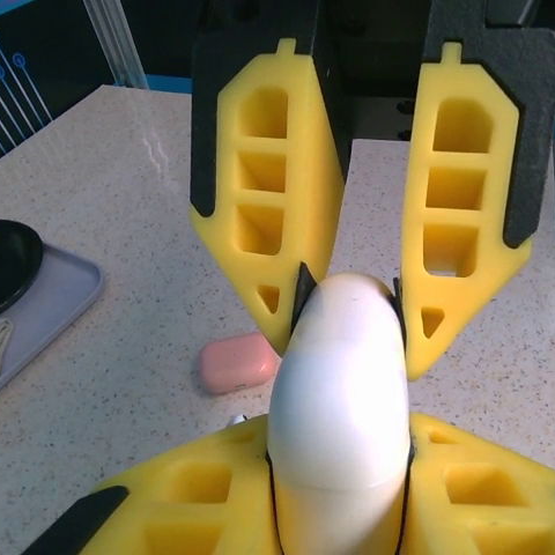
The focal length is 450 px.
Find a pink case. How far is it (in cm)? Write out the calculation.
Location: (234, 363)
Endpoints: (233, 337), (244, 387)
Span in pixels = √((244 - 233)² + (387 - 337)²) = 51 px
Physical span ≈ 4.0 cm
Depth = focal length × physical span / span in pixels = 450 × 4.0 / 51 = 35.3 cm
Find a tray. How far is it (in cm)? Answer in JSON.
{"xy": [69, 282], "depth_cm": 43.2}
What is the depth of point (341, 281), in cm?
9.0
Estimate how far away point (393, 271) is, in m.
0.432
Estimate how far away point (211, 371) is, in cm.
34.2
